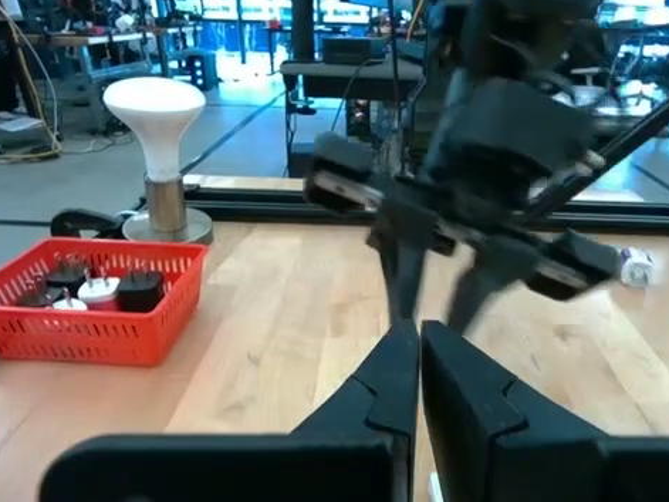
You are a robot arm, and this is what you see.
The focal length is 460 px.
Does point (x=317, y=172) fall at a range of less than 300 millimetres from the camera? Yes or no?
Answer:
Yes
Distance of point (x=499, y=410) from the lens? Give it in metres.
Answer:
0.063 metres
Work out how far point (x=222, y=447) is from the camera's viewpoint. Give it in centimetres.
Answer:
3.6 centimetres
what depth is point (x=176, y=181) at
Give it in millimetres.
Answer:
522 millimetres
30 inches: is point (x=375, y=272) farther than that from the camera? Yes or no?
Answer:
No
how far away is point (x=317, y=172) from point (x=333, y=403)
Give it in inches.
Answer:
7.2 inches
